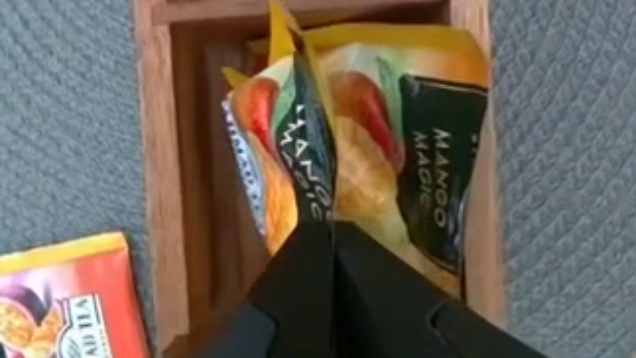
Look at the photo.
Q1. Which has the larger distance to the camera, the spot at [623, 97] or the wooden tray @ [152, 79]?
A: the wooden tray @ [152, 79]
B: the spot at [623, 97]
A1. B: the spot at [623, 97]

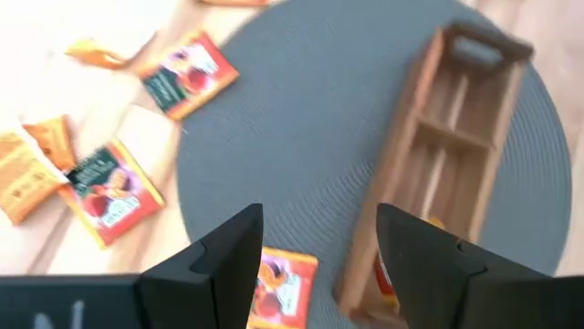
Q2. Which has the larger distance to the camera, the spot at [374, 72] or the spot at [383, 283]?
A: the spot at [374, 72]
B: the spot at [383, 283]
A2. A: the spot at [374, 72]

